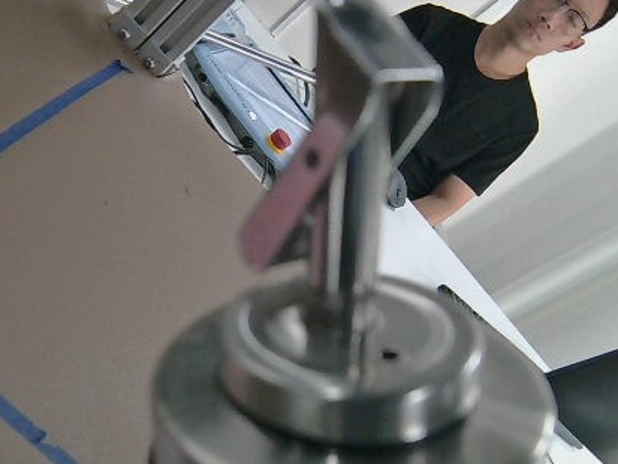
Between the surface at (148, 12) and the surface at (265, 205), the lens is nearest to the surface at (265, 205).
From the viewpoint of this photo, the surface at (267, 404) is 6.1 in away.
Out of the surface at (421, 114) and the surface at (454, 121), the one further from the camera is the surface at (454, 121).
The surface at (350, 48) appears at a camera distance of 6.1 in.
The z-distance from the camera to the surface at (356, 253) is 6.8 in.
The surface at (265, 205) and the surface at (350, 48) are 1.8 in apart.
